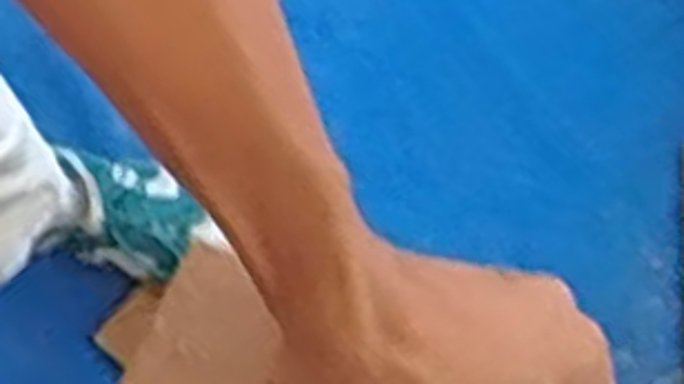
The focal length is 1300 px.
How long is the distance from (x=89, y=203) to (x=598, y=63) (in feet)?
1.638

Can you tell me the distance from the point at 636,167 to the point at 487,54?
18.0cm

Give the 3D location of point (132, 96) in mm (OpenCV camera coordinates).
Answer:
(-54, -25, 340)

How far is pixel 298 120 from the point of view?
13.90 inches

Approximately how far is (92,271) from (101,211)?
0.109 m

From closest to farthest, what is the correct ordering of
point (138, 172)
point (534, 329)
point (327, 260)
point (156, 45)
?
point (156, 45), point (327, 260), point (534, 329), point (138, 172)

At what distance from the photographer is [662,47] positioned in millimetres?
1232

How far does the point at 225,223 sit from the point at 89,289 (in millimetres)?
838

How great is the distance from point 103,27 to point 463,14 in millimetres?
962

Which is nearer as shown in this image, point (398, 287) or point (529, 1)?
point (398, 287)

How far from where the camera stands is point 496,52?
1249 millimetres

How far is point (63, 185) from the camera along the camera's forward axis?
1.093m

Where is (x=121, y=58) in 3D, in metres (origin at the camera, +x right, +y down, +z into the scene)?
(-0.055, -0.033, 0.329)

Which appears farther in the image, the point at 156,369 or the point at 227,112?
the point at 156,369

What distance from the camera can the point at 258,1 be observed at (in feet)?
1.121

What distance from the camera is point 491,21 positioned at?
1.253m

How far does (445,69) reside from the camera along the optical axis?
49.31 inches

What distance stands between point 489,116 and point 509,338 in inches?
33.71

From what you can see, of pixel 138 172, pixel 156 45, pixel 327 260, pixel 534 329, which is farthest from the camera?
pixel 138 172

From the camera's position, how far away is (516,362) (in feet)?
1.309

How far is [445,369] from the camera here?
389 millimetres

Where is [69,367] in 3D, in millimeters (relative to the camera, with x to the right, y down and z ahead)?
(-242, 157, 1180)

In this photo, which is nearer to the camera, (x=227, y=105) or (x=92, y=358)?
(x=227, y=105)
